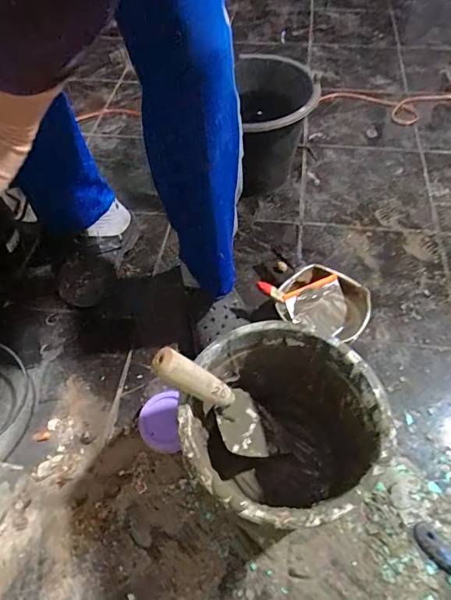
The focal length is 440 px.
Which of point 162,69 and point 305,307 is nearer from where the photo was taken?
point 162,69

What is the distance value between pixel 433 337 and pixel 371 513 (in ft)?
1.160

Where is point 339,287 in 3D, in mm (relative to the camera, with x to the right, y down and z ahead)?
(215, -24, 826)

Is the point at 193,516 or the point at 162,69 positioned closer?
the point at 162,69

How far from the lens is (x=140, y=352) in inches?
32.07

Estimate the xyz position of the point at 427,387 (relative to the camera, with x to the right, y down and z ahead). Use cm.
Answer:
(35.1, 15.3, 75.9)

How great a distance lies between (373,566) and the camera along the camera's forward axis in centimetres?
60.9

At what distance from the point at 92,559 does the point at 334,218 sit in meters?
0.838

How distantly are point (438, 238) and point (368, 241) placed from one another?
17.6 centimetres

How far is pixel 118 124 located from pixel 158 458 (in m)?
0.983

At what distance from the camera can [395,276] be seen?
3.072 ft

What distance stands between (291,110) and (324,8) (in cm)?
110.9

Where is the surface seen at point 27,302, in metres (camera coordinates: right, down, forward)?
(-0.395, 0.005, 0.872)

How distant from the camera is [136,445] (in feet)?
2.352

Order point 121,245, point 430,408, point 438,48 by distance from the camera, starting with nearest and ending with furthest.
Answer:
point 430,408
point 121,245
point 438,48

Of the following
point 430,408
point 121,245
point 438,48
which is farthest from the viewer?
point 438,48

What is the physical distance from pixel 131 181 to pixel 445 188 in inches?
31.34

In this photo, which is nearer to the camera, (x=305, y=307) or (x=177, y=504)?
(x=177, y=504)

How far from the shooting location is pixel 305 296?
0.804 meters

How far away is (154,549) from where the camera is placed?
63.6 centimetres

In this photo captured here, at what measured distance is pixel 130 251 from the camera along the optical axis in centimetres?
98.2

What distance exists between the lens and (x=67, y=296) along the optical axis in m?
0.871

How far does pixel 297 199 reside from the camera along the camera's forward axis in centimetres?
106.7
